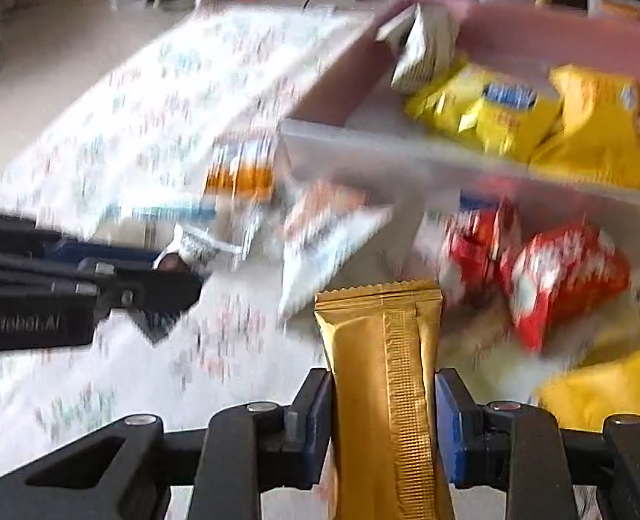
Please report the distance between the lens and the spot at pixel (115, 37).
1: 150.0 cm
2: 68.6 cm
1
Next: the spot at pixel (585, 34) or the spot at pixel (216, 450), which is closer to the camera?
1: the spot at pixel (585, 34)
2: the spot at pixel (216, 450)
2
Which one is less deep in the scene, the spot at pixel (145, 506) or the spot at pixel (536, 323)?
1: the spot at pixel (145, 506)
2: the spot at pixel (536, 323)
1
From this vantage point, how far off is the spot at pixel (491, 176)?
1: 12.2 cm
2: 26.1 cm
2
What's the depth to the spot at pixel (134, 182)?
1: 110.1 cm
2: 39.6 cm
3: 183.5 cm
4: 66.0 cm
2
